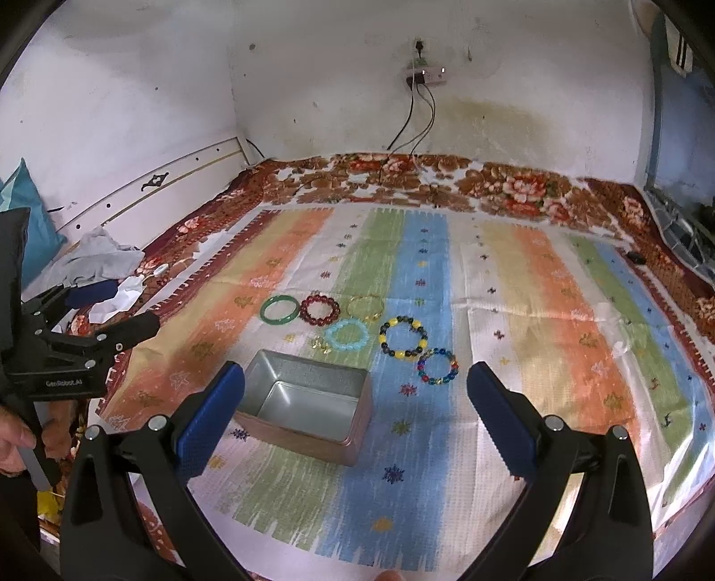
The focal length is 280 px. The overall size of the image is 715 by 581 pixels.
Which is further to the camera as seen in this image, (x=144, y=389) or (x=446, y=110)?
(x=446, y=110)

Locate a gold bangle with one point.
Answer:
(365,306)

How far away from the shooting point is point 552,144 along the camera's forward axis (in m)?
0.843

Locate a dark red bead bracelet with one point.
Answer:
(320, 309)

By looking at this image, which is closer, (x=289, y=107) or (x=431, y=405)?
(x=431, y=405)

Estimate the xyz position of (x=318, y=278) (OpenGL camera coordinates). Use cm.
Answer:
(-7.9, 2.1, -55.2)

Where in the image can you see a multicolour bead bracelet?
[438, 367]

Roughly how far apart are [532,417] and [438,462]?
9.06 inches

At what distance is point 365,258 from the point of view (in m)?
0.600

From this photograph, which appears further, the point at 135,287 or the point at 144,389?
the point at 135,287

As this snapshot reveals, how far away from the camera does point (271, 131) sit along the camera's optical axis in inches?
47.64

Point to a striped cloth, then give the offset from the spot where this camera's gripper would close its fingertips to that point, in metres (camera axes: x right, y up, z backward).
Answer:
(536, 291), offset (0.360, 0.032, -0.341)

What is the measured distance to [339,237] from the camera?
68.4 centimetres

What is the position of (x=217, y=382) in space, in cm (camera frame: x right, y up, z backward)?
(-5.4, -3.6, -9.1)

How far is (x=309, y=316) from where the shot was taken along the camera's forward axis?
1.523ft

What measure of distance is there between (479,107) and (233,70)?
126.6 cm

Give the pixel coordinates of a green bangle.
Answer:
(279, 309)

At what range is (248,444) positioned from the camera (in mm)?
279

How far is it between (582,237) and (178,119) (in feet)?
5.381

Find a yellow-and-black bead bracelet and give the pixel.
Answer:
(403, 337)

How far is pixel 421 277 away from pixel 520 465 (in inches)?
18.86

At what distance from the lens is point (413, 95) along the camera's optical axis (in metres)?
0.933

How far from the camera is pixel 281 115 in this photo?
3.759 ft
